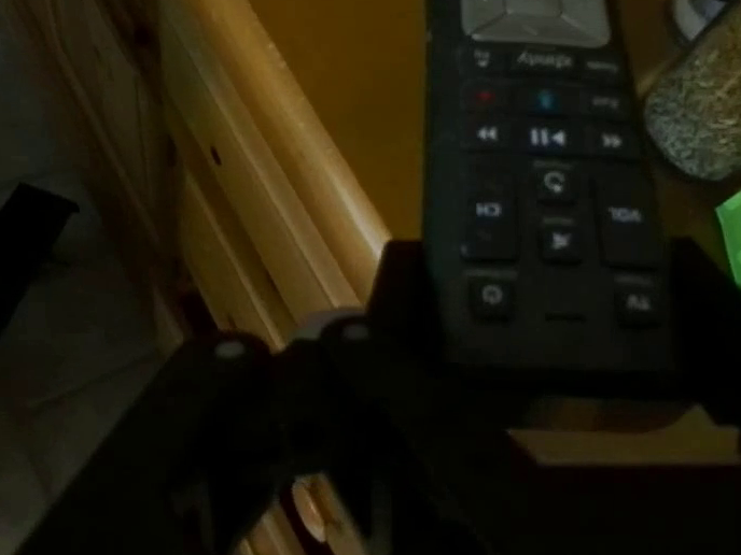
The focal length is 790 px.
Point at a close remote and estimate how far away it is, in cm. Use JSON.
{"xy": [541, 201], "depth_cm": 15.3}
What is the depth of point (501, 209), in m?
0.151
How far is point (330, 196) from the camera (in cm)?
25.0
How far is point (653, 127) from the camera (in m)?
0.270
